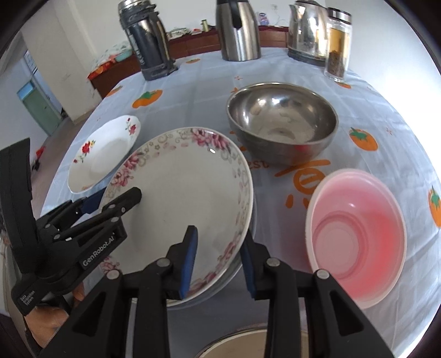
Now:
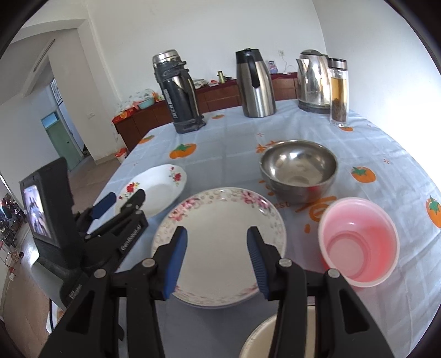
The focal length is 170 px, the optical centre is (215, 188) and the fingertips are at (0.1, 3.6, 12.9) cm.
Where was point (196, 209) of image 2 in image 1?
[142, 167]
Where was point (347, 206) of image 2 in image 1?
[348, 181]
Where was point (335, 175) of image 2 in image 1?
[333, 134]
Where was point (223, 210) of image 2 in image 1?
[171, 161]
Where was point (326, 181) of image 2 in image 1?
[320, 140]
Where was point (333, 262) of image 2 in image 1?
[320, 252]
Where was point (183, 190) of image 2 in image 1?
[134, 144]
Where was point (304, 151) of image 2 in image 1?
[291, 97]
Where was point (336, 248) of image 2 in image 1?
[326, 233]
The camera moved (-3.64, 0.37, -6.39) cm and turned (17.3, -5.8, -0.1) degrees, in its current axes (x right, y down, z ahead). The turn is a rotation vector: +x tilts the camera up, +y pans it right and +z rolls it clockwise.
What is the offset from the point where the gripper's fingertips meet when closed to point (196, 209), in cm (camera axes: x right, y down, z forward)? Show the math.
In image 1: (142, 167)
Lens distortion: too large to triangulate
Estimated depth ≈ 26.0 cm
Right of the camera = (x - centre x) * depth / focal length = (196 - 215) * 26.0 / 170 = -2.9 cm
Down from the camera = (y - centre y) * depth / focal length = (209 - 188) * 26.0 / 170 = 3.2 cm
Offset = (right, down, depth) - fingertips = (-2.9, 3.2, 26.0) - (0.1, 3.6, 12.9) = (-3.0, -0.4, 13.1) cm
Is that point where the fingertips would close? no
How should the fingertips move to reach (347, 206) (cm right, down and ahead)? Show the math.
In image 1: (348, 181)
Lens distortion: too large to triangulate
Estimated depth ≈ 16.4 cm
Right of the camera ≈ 16.5 cm
Down from the camera ≈ 2.3 cm
Offset = (right, down, depth) - fingertips = (16.5, 2.3, 16.4) - (0.1, 3.6, 12.9) = (16.4, -1.3, 3.5) cm
Is that point where the fingertips would close? no
